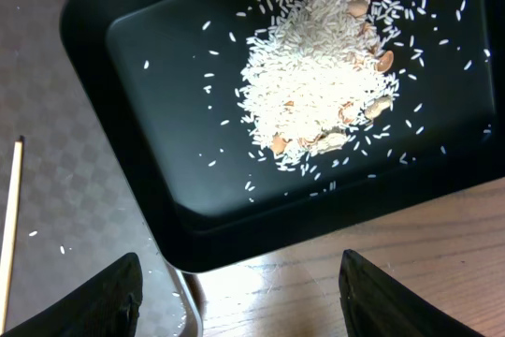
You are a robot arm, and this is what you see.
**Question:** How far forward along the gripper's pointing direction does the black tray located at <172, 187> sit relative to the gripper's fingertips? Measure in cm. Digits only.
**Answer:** 13.3

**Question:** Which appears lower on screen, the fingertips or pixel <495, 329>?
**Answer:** Pixel <495, 329>

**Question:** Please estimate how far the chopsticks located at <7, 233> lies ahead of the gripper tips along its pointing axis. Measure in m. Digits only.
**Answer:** 0.123

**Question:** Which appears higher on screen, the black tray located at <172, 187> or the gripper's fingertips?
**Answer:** The black tray located at <172, 187>

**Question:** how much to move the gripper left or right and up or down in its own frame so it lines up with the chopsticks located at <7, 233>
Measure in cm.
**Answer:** 18.2 to the left, then 7.7 down

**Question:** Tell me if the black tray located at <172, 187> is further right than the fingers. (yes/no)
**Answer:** No

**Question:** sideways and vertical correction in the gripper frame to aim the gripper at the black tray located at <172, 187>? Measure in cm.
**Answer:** 4.8 to the left, then 4.0 down

